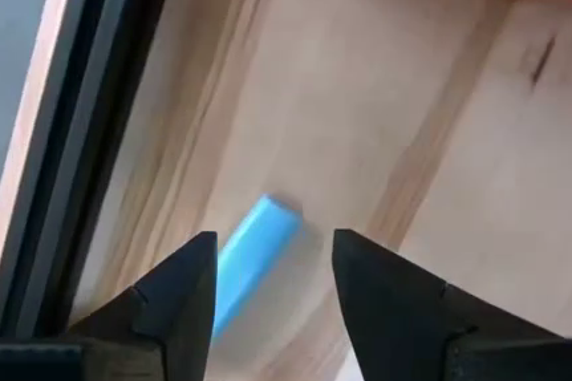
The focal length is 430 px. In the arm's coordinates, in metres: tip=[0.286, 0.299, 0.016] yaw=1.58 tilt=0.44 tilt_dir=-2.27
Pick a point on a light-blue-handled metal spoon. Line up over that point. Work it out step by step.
Light-blue-handled metal spoon: at (252, 259)
Where the gripper would land: (295, 239)
Gap right in the image ≈ -0.012 m
Gap up in the image ≈ -0.006 m
Image right, in the arm's axes = (cos(yaw), sin(yaw)) = (cos(1.58), sin(1.58)) = (-0.009, 1.000)
Image up, in the arm's axes = (-sin(yaw), cos(yaw)) = (-1.000, -0.009)
Move = gap right × image right + gap up × image up = -0.012 × (-0.009, 1.000) + (-0.006) × (-1.000, -0.009) = (0.006, -0.012) m
New position = tip + move = (0.286, 0.299) + (0.006, -0.012) = (0.292, 0.287) m
Distance to move = √(0.006² + (-0.012)²) = 0.013 m
Lined up already (within 0.02 m)? 0.013 < 0.02, so yes
